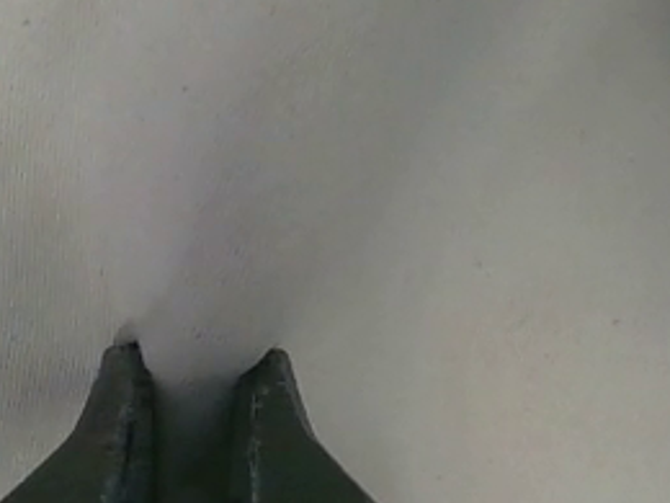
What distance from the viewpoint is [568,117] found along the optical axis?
0.17 meters

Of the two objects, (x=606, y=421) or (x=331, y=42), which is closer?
(x=331, y=42)

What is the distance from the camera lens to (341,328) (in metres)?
0.17

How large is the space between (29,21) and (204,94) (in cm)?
2.8

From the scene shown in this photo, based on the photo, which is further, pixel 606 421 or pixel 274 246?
pixel 606 421

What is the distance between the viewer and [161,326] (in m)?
0.15

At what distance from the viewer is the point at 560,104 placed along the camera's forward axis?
0.560 feet

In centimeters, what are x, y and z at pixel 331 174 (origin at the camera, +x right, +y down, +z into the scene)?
(-0.1, -1.2, 15.8)

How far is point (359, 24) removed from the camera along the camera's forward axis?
0.15 m

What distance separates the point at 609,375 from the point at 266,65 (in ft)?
0.29

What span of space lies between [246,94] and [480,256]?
53 millimetres

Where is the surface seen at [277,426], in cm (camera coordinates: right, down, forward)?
(-0.6, 1.9, 10.9)

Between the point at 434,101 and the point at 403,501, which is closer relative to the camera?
the point at 434,101

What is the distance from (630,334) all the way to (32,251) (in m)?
0.11

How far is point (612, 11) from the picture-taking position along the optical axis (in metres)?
0.17

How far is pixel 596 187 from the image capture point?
7.02 inches

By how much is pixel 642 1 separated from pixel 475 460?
87 mm

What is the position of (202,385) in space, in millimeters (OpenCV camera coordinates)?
(-21, 21, 158)

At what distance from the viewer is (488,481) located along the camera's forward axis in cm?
19.2

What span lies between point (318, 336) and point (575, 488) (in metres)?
0.06

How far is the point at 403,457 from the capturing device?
0.18 metres
